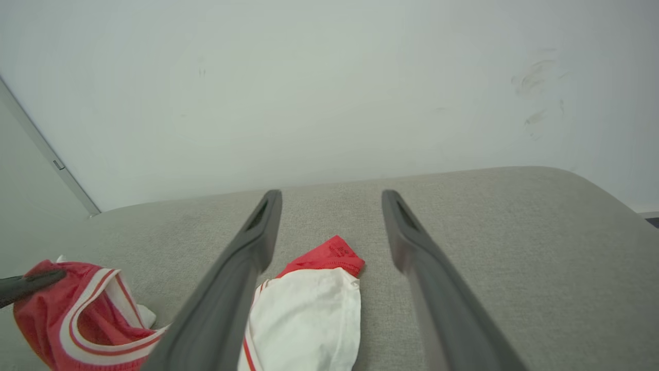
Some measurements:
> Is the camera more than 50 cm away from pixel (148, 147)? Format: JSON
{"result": true}
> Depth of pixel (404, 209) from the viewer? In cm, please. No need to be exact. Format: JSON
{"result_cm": 9}
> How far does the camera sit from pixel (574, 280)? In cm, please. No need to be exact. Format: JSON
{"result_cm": 24}
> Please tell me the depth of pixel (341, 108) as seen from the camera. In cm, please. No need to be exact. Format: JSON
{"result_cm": 60}
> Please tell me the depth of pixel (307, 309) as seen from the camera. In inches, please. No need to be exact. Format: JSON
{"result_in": 9}
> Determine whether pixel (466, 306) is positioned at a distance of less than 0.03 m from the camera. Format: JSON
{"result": false}
